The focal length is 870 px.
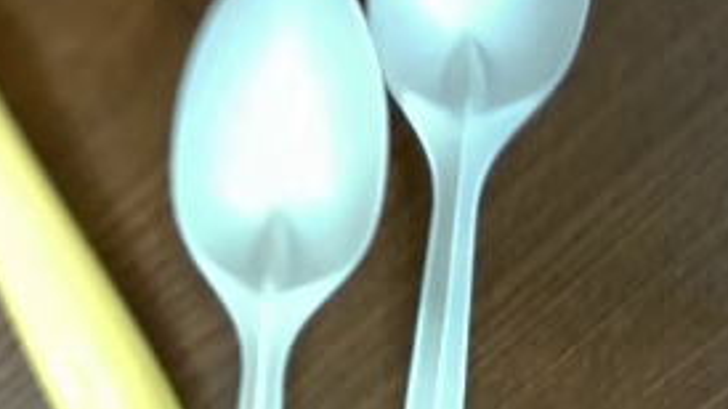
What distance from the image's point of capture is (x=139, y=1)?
6.22 inches

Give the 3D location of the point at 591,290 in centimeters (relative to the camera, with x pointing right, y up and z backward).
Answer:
(4.2, -1.6, -16.2)

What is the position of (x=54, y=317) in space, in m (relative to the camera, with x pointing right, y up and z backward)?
(-0.056, -0.020, -0.152)

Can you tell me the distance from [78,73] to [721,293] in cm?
12.5

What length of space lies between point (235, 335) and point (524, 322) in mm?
55

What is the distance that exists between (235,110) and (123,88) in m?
0.026

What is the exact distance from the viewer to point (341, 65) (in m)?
0.149

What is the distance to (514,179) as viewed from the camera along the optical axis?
6.33 inches

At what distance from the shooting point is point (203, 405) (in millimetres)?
163

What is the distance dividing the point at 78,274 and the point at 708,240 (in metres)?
0.115

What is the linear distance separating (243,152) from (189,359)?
0.139ft

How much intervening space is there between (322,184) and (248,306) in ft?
0.084

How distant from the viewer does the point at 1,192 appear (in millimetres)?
150

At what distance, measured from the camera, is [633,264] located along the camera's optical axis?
0.532 ft

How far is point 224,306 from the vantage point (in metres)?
0.162

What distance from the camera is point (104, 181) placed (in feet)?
0.525

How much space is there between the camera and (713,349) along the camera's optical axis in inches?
6.43

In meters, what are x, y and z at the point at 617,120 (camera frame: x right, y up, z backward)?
(0.045, 0.015, -0.160)
